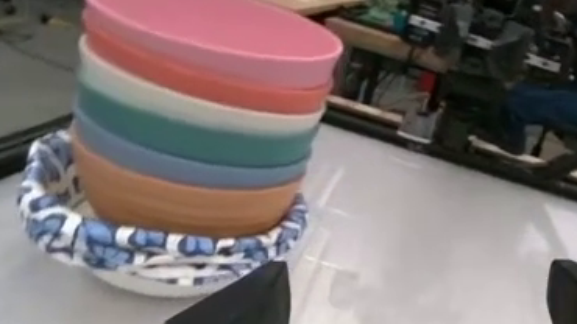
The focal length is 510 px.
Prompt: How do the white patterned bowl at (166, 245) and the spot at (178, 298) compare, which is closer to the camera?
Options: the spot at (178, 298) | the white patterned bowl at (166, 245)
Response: the white patterned bowl at (166, 245)

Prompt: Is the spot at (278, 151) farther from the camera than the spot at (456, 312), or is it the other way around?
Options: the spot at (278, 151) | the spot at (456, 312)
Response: the spot at (456, 312)

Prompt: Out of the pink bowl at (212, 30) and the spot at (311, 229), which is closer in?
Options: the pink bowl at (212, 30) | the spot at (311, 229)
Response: the pink bowl at (212, 30)

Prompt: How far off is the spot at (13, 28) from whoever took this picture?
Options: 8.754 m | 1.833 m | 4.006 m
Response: 4.006 m

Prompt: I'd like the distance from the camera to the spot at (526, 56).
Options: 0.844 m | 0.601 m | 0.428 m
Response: 0.601 m

